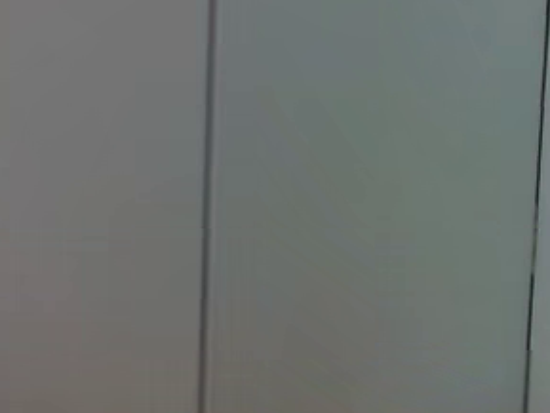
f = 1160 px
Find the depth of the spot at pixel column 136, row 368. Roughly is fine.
Approximately 52 centimeters
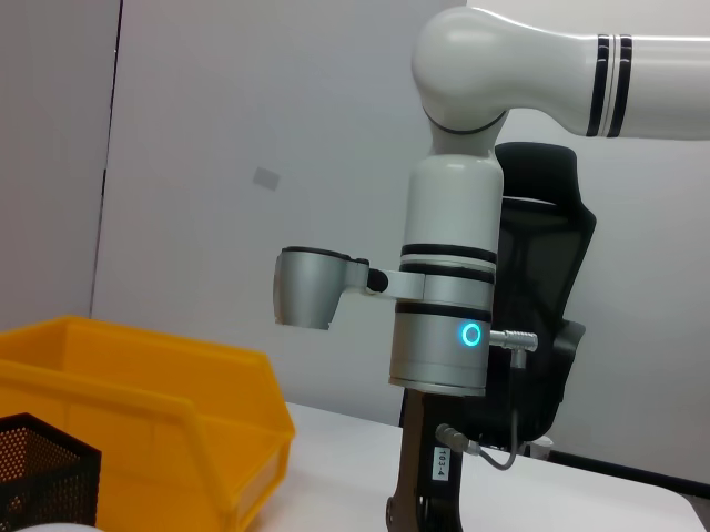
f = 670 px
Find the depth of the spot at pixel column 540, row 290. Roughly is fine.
Approximately 226 centimeters
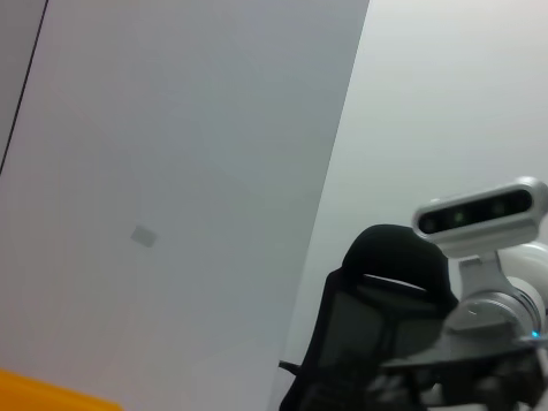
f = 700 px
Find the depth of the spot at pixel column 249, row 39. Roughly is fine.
Approximately 88 centimeters
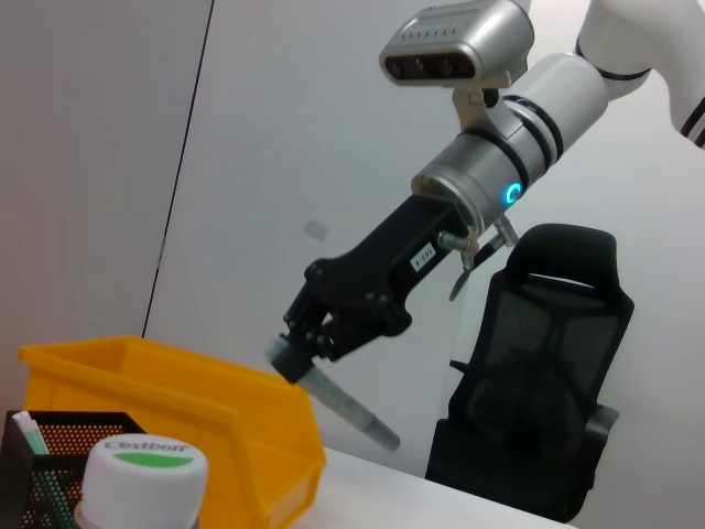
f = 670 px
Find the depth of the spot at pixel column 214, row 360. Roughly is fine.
Approximately 61 centimeters
